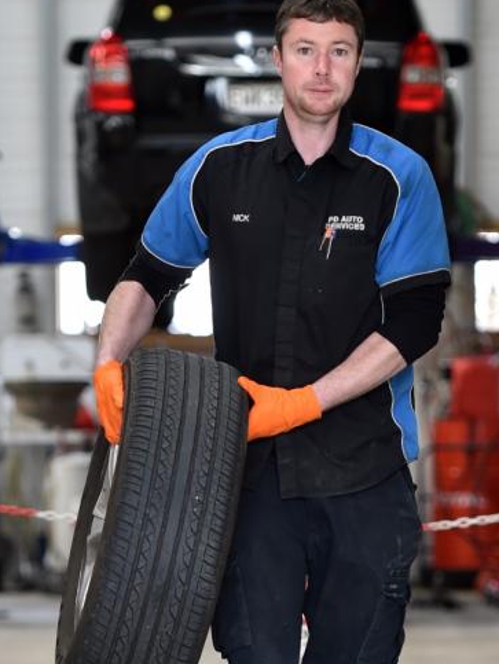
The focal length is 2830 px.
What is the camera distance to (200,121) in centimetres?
1141

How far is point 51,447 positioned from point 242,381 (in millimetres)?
11841

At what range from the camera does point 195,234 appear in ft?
17.8

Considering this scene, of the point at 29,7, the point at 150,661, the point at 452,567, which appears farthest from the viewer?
the point at 29,7

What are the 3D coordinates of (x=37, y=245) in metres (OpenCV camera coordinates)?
(-1.00, -0.41, 13.42)

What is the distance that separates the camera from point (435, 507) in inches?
591

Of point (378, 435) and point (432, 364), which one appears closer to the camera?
point (378, 435)

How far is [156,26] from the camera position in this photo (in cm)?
1168

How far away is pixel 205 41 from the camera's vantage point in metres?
11.5

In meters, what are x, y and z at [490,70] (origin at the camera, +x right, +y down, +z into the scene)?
(2.04, -2.21, 23.96)

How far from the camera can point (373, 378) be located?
16.6 feet

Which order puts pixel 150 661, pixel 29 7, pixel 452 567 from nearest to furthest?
pixel 150 661
pixel 452 567
pixel 29 7

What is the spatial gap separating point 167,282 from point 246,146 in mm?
325

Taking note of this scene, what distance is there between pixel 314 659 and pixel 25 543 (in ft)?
36.6

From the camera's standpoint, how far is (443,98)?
1168 cm

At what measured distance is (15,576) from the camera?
53.1ft

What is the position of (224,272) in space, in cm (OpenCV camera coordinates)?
(-5, -11, 530)

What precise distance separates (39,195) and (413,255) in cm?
1900

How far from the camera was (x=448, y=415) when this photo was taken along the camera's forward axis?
50.7 feet

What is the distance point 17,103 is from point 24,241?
1074cm

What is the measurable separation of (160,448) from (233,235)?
0.47 meters

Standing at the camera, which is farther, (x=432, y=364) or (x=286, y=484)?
(x=432, y=364)

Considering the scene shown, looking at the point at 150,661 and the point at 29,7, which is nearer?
the point at 150,661
